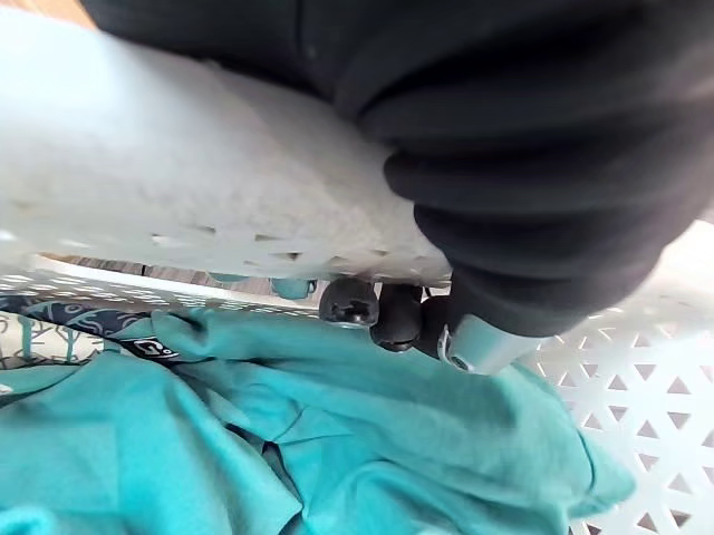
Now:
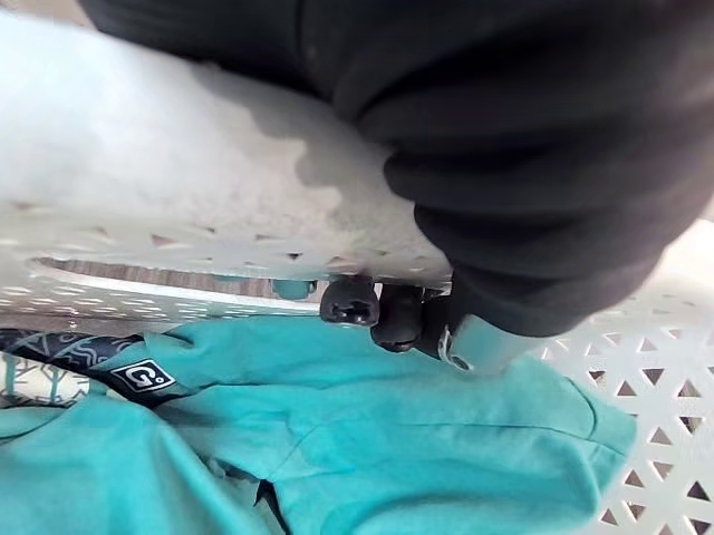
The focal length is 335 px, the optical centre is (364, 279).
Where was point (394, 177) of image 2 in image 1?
on the gripper
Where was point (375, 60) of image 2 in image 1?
on the gripper
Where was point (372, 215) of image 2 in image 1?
moved
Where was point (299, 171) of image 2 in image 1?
moved
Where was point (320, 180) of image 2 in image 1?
moved
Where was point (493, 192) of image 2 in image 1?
on the gripper
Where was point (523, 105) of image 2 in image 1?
on the gripper
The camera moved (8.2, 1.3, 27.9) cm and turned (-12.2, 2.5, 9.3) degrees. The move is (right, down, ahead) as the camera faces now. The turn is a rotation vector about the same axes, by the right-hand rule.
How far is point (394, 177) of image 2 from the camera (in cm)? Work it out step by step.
In image 1: it moves with the camera, so can't triangulate
Depth ≈ 6.4 cm
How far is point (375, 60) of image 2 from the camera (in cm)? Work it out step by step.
In image 1: it moves with the camera, so can't triangulate
Depth ≈ 4.6 cm
